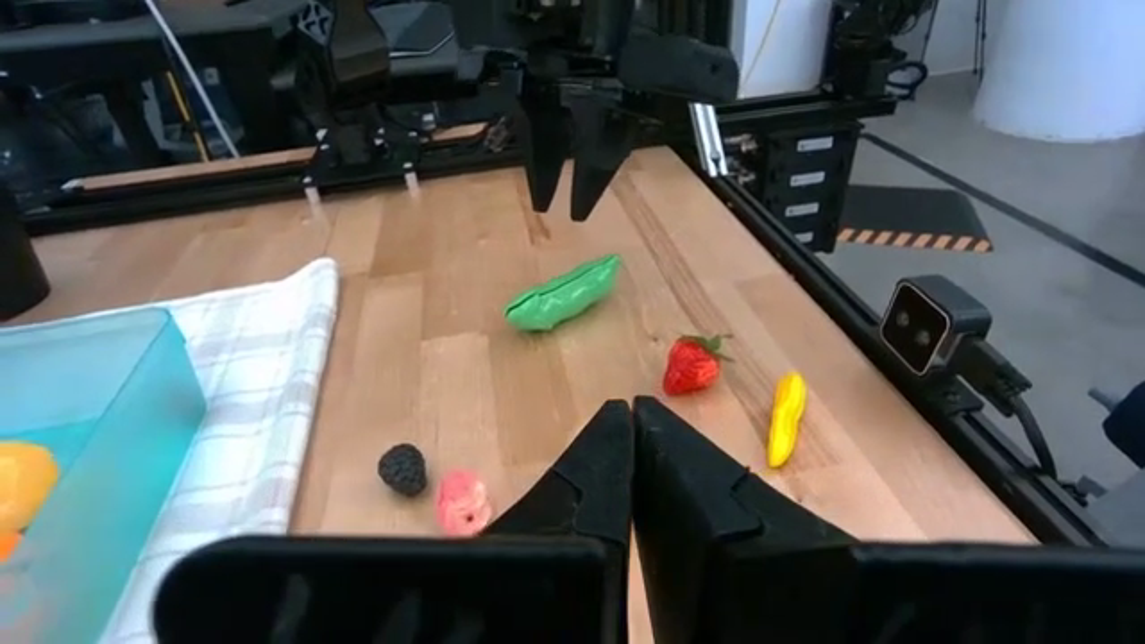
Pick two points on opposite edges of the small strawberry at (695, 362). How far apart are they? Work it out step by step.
Physical span ≈ 3.1 cm
Edges: (695, 337), (695, 390)
Apparent span = 390 − 337 = 53 px
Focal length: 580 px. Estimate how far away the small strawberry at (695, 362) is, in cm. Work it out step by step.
Distance from the camera = focal length × physical span / apparent span = 580 × 3.1 / 53 = 33.9 cm
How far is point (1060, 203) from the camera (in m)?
2.28
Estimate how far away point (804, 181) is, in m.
0.73
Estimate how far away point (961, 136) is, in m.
2.94
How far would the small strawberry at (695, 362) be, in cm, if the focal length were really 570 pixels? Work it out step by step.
Distance from the camera = focal length × physical span / apparent span = 570 × 3.1 / 53 = 33.3 cm
